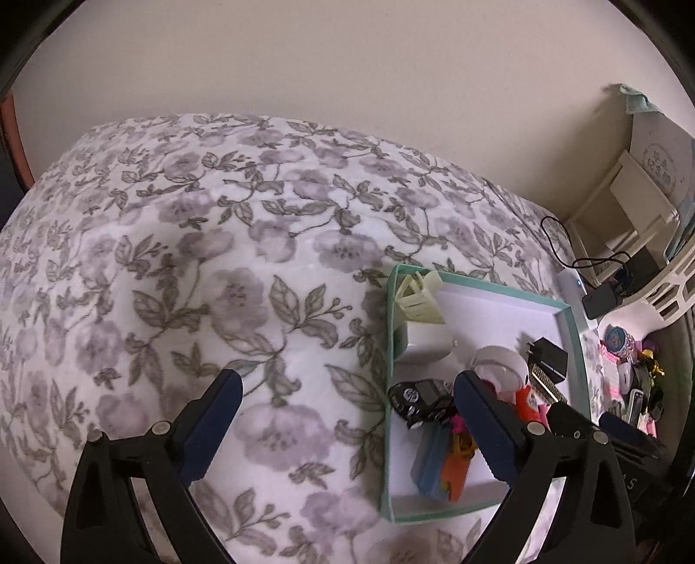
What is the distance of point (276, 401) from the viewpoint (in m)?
0.202

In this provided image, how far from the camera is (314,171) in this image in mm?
346

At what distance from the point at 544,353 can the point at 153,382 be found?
40.6 cm

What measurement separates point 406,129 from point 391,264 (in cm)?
32.2

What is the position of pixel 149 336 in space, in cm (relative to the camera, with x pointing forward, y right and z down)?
(19.8, -18.4, 3.5)

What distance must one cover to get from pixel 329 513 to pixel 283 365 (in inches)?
5.27

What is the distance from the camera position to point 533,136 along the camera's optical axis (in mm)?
377

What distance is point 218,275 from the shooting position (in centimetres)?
24.4

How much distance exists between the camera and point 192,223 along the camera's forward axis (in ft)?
0.875

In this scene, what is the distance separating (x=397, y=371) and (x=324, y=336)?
7.3 cm

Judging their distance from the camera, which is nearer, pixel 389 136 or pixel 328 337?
pixel 328 337

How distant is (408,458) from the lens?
196 millimetres

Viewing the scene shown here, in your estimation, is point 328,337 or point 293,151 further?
point 293,151

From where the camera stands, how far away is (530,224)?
16.58 inches

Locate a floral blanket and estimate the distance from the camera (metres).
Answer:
[217, 260], 0.251 metres

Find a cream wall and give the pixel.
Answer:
(347, 65)

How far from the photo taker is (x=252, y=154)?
1.137ft

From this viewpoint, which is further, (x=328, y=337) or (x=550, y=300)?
(x=550, y=300)

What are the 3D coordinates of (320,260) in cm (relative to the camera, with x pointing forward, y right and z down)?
(27.6, -2.7, -4.0)
